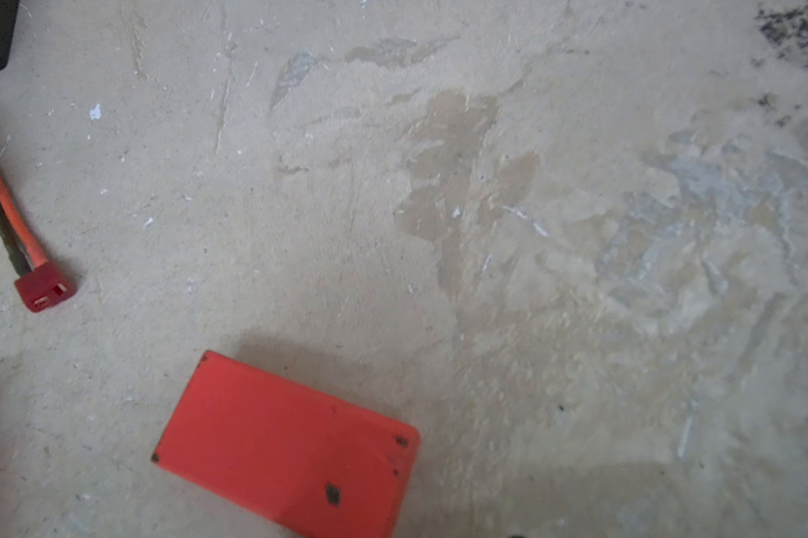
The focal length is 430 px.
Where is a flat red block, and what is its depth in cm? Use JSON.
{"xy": [286, 458], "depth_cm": 9.9}
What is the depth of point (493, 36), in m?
0.160
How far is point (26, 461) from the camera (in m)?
0.125
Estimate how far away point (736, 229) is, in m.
0.120
